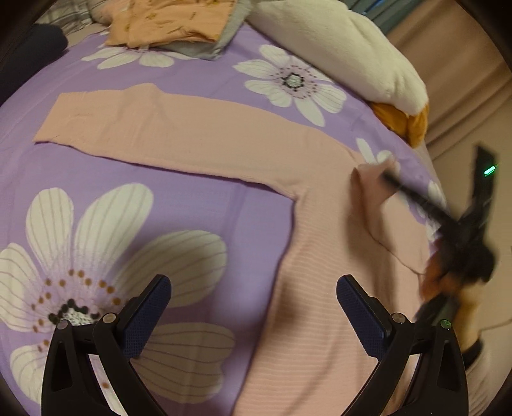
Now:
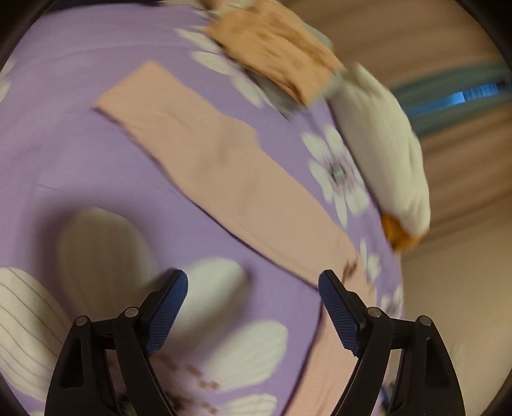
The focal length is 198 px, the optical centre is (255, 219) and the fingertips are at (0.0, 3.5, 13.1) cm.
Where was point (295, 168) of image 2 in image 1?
[221, 91]
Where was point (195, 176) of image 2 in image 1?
[99, 140]
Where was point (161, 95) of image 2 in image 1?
[71, 109]
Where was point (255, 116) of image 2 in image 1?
[169, 74]
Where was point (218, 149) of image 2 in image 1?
[116, 114]
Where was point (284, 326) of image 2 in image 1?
[217, 236]
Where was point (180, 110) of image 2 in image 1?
[85, 109]
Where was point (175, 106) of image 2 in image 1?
[82, 109]
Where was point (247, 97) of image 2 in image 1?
[157, 65]
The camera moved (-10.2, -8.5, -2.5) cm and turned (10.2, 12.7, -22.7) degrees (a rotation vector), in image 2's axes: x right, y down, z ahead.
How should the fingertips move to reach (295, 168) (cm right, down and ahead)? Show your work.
In image 1: (221, 91)
Lens distortion: noticeable, but triangulation still works here
Without the rotation = (221, 91) rotated by (-10.2, -12.7, 22.7) degrees = (224, 121)
Parallax in x = 224 - 295 = -71 px
Pixels from centre = 224 - 255 = -31 px
Depth = (focal length * move right - pixels from centre * move ahead) / parallax = (198 * (-10.2) - (-31) * (-2.5)) / (-71) = (-2019.6 - 77.5) / (-71) = -2097.1 / (-71) = 29.5 cm
Right of the camera ~ 6.3 cm
Down from the camera ~ -8.0 cm
From the fingertips = (right, down, depth) - fingertips = (6.3, -8.0, 29.5) - (0.0, 3.5, 13.1) = (6.3, -11.5, 16.4) cm
Would closing now pinch that exact spot? no
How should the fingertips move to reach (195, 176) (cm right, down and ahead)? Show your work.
In image 1: (99, 140)
Lens distortion: too large to triangulate
Estimated depth ~ 15.1 cm
Right of the camera ~ -4.8 cm
Down from the camera ~ -3.4 cm
From the fingertips = (right, down, depth) - fingertips = (-4.8, -3.4, 15.1) - (0.0, 3.5, 13.1) = (-4.8, -6.9, 2.0) cm
Would closing now pinch that exact spot? no
